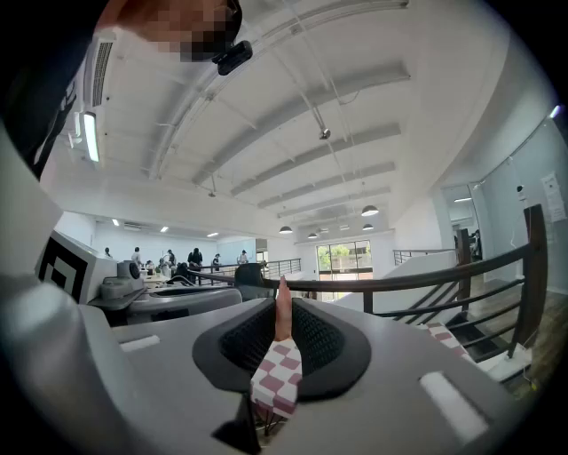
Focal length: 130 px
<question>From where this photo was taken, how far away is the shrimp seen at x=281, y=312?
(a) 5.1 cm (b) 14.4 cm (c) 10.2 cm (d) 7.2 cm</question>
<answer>c</answer>
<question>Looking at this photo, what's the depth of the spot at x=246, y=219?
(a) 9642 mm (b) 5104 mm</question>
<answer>b</answer>
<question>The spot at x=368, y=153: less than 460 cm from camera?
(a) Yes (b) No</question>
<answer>a</answer>
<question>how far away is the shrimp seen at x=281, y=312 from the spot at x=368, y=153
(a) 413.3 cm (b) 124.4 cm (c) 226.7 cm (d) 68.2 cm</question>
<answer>a</answer>
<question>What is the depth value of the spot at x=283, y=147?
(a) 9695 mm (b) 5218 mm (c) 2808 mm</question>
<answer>c</answer>
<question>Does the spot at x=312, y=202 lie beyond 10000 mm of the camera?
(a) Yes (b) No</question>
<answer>b</answer>
